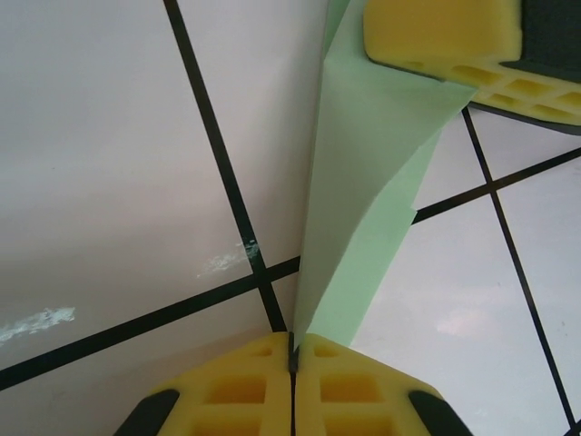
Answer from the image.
> 5 in — is the spot at (229, 100) closer than that to the camera?
[1] Yes
[2] No
1
> Which is closer to where the photo was taken from, the spot at (442, 28) or the spot at (410, 264)?
[1] the spot at (442, 28)
[2] the spot at (410, 264)
1
> Is the spot at (442, 32) set back farther from the camera than the spot at (410, 267)?
[1] No
[2] Yes
1
